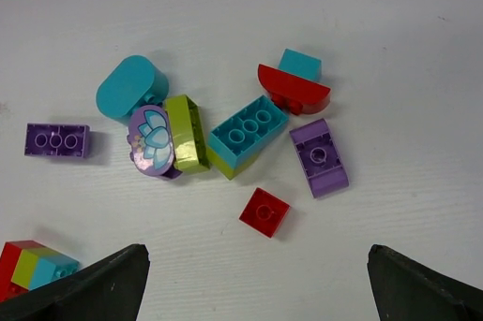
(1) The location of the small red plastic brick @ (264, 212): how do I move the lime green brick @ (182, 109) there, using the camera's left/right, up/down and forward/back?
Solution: right 6.9 centimeters, then down 8.7 centimeters, then back 0.4 centimeters
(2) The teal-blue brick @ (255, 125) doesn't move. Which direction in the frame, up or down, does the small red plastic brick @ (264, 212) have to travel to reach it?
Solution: up
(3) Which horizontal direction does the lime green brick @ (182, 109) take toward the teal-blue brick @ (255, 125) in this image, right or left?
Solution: right
